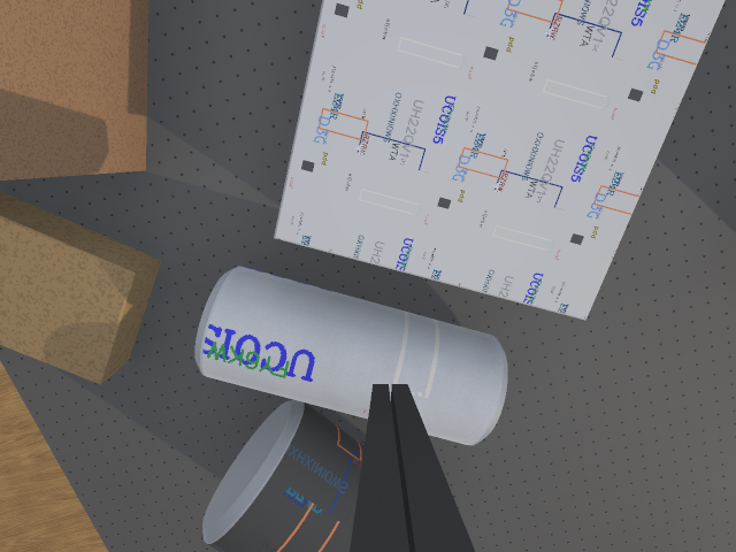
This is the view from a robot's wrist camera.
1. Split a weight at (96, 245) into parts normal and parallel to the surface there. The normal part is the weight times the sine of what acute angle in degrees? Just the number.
0
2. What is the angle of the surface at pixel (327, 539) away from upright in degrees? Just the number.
63
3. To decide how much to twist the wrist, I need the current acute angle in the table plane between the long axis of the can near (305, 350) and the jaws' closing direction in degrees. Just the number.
15
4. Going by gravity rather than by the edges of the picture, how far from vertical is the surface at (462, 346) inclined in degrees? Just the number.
27
